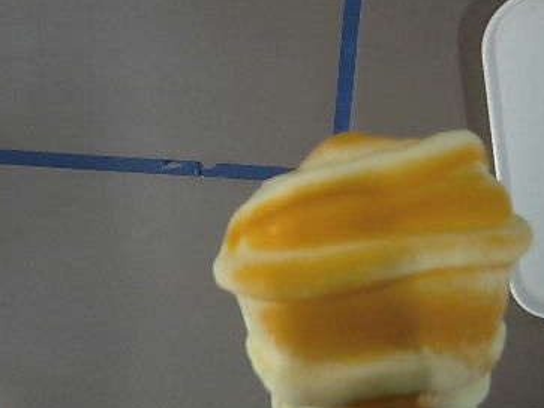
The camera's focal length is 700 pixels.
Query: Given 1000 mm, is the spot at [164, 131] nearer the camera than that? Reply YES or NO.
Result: YES
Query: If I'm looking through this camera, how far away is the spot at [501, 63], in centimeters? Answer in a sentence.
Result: The spot at [501, 63] sits 41.5 cm from the camera.
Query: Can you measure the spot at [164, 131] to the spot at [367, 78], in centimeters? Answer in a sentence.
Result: The direct distance between the spot at [164, 131] and the spot at [367, 78] works out to 13.2 cm.
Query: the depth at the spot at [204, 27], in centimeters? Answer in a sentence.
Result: The z-distance from the camera to the spot at [204, 27] is 42.1 cm.
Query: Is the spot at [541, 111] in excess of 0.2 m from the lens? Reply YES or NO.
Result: YES
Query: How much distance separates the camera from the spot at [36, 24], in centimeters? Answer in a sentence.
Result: The z-distance from the camera to the spot at [36, 24] is 42.7 cm.
